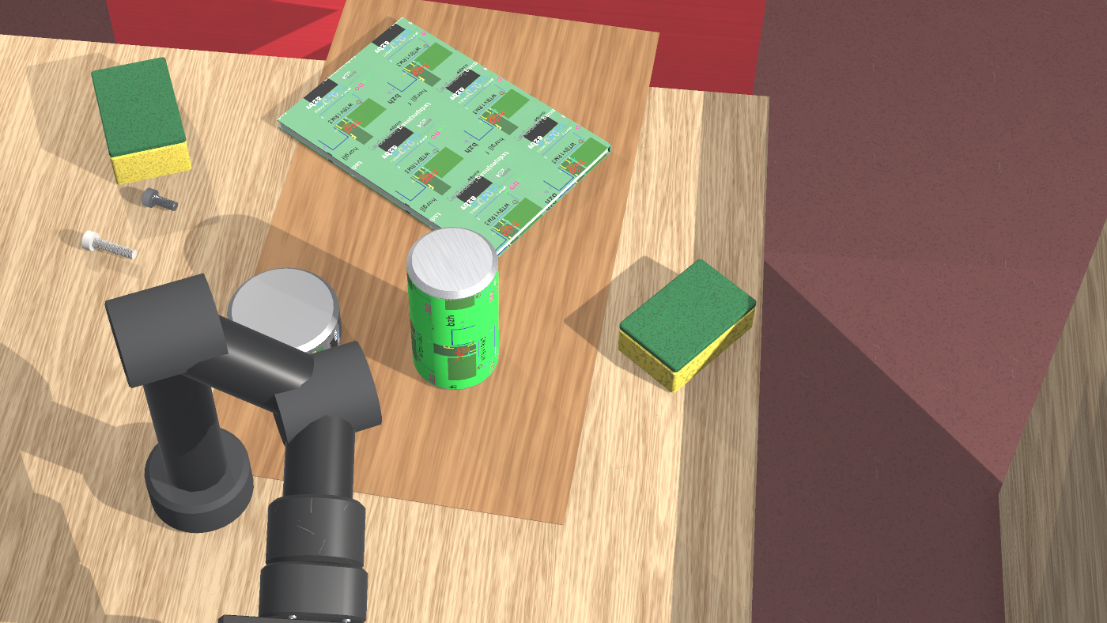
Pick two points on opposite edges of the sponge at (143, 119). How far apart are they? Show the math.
Physical span: about 6.1 cm
Edge pixels: (104, 128), (179, 112)
Span in pixels = sqrt((179 - 104)^2 + (128 - 112)^2) = 77 px
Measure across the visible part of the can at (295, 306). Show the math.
Physical span: about 8.5 cm
Edge pixels: (242, 283), (341, 326)
Span in pixels = sqrt((341 - 242)^2 + (326 - 283)^2) = 108 px
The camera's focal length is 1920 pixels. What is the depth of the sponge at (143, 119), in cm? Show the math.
Depth = focal length * physical span / span in pixels = 1920 * 6.1 / 77 = 152.1 cm
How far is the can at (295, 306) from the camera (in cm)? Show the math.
Depth = focal length * physical span / span in pixels = 1920 * 8.5 / 108 = 151.1 cm
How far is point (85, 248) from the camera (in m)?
1.529
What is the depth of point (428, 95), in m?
1.628
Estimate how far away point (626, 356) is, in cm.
148.0
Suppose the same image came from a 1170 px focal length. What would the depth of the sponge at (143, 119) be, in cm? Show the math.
Depth = focal length * physical span / span in pixels = 1170 * 6.1 / 77 = 92.7 cm
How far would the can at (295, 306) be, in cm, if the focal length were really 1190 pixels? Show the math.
Depth = focal length * physical span / span in pixels = 1190 * 8.5 / 108 = 93.7 cm
